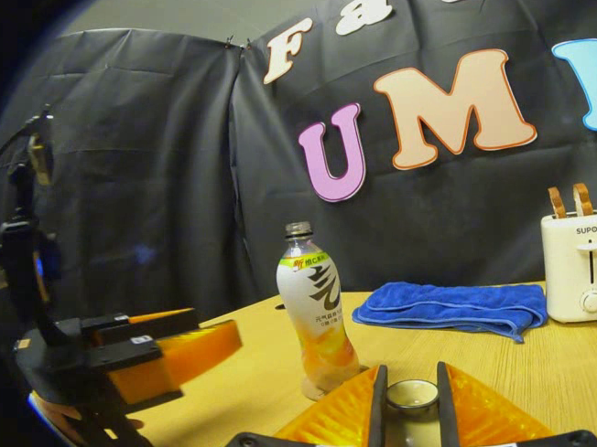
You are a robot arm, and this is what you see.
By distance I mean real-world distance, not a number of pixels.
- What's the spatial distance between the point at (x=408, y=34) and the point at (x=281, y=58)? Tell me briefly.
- They're about 27.1 inches apart.
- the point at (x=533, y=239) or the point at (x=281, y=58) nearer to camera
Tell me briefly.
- It looks like the point at (x=533, y=239) is nearer.
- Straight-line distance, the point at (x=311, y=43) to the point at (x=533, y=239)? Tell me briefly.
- Just about 48.7 inches.
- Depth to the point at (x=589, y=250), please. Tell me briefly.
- About 8.7 inches from the camera.
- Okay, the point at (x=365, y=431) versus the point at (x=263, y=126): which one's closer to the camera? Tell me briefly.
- The point at (x=365, y=431), I think.
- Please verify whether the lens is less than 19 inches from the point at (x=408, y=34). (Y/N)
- N
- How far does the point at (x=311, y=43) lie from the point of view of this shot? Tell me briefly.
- Somewhere near 42.9 inches.
